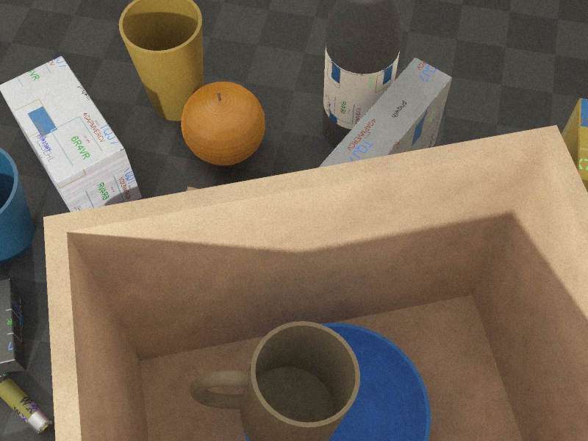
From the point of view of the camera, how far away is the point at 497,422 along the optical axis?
58.5 cm

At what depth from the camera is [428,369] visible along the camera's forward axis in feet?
1.985

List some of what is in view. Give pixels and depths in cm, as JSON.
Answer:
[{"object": "box", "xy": [70, 137], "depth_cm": 62.4}, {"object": "battery", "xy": [24, 406], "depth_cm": 58.2}]

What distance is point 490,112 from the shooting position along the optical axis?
0.730 metres

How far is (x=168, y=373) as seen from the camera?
606mm

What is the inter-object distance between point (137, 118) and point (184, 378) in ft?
0.861

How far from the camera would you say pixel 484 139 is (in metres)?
0.448

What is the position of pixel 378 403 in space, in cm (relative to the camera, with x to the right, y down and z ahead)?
(6.4, 14.0, 58.6)

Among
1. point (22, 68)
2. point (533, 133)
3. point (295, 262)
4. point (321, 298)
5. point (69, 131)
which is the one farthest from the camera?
point (22, 68)

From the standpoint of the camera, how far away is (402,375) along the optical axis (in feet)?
1.874

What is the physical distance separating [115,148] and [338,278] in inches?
8.38

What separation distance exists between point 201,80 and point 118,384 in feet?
1.033

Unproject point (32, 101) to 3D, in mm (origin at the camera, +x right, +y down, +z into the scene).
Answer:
(-219, -100, 642)

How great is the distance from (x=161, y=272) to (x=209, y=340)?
0.134m

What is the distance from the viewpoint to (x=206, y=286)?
51.7 cm

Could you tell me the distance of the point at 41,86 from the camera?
0.650 metres

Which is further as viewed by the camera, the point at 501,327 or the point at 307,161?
the point at 307,161
